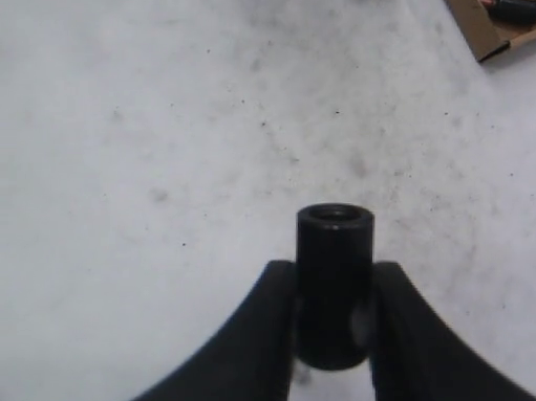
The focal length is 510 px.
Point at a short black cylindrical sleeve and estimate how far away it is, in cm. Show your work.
Location: (334, 247)
Opposite edges: (335, 203), (335, 370)
Span in pixels = 370 − 203 = 167 px
Real span ≈ 3.6 cm
Distance = focal length × real span ÷ span in pixels = 510 × 3.6 ÷ 167 = 11.0 cm
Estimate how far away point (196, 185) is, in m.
0.34
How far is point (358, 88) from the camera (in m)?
0.38
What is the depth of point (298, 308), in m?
0.11
